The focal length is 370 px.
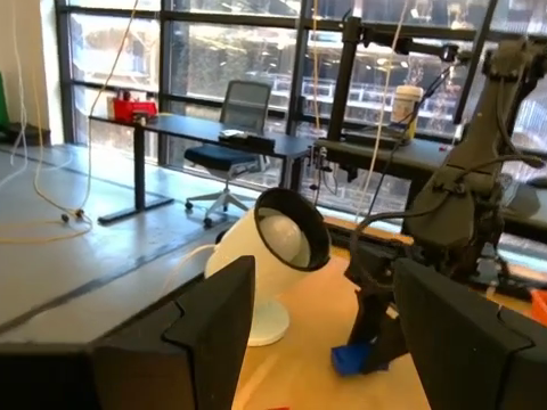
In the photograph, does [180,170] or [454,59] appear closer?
[454,59]

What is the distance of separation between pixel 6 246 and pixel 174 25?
2.68 metres

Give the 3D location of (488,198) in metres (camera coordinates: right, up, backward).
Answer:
(0.249, 0.007, -0.415)

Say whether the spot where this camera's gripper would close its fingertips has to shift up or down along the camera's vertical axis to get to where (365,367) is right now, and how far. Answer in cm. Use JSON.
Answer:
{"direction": "down", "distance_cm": 16.5}

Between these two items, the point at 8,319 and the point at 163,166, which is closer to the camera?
the point at 8,319

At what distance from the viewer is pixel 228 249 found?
437 millimetres

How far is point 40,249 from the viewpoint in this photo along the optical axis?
2.33 meters

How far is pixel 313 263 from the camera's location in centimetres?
43.9

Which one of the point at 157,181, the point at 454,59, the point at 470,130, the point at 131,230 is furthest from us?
the point at 157,181

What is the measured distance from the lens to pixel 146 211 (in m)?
3.14

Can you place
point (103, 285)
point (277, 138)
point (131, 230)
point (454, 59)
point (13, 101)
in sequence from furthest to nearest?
point (13, 101), point (131, 230), point (277, 138), point (103, 285), point (454, 59)

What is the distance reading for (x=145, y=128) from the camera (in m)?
2.38

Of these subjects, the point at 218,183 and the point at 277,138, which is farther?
the point at 218,183

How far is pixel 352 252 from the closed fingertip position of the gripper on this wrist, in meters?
0.35

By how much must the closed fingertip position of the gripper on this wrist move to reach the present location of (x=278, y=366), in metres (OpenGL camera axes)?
(-0.009, -0.170, -0.323)

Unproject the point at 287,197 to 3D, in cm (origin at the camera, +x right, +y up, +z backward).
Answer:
(1.8, 0.9, -46.2)

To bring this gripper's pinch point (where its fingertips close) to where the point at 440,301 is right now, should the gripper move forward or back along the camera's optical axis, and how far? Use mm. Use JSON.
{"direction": "back", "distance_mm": 32}

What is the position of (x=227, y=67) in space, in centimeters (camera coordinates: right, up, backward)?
(-46.1, 137.9, -373.7)

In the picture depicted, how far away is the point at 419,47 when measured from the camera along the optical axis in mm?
1188

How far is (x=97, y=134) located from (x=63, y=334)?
316.4 centimetres

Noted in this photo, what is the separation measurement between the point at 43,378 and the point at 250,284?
61mm

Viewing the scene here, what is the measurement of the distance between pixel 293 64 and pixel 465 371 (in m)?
3.66

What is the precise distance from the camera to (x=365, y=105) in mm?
3134

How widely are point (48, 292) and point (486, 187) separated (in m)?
2.13

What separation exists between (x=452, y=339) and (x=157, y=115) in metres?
2.94

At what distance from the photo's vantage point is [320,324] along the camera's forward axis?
518mm

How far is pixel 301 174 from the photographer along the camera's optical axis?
7.989 ft
